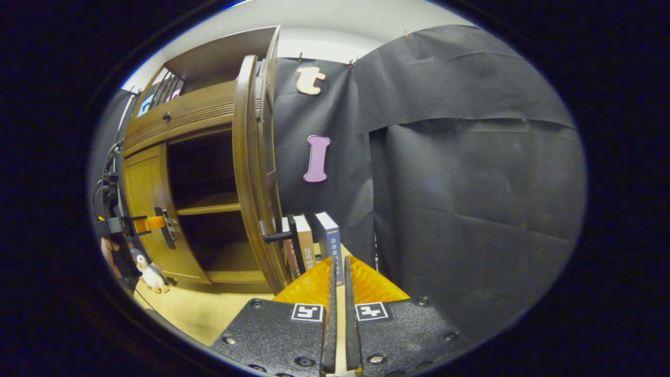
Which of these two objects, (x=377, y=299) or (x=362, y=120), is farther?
(x=362, y=120)

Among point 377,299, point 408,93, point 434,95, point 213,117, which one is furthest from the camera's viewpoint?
point 408,93

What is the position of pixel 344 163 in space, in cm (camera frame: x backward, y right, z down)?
(-112.2, 5.9, -22.1)

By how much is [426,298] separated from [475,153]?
0.55 meters

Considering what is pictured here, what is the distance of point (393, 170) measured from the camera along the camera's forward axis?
784mm

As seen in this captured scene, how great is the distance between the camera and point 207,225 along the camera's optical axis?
667 millimetres

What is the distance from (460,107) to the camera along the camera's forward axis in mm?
367

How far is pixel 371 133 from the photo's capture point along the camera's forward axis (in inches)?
39.86

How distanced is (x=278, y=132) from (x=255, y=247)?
0.98m

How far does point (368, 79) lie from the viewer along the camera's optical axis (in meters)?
0.83

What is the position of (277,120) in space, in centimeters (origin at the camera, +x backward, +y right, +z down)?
(-91.3, -36.6, -50.5)

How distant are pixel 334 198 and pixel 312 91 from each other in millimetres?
858

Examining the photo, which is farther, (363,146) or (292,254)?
(363,146)

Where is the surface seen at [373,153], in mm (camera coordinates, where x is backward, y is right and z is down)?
(-1042, 247, -288)

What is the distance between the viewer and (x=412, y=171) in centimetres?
65.6

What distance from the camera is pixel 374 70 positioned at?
73.4 cm

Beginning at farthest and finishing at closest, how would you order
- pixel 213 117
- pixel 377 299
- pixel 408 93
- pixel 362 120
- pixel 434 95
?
pixel 362 120
pixel 408 93
pixel 434 95
pixel 213 117
pixel 377 299

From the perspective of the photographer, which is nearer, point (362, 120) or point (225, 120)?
point (225, 120)

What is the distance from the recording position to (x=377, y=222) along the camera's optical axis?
3.696ft

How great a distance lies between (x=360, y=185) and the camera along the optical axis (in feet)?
3.87

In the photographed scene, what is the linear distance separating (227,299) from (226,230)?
1.361ft

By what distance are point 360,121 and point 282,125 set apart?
52.6 centimetres

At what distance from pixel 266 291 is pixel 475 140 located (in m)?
0.97
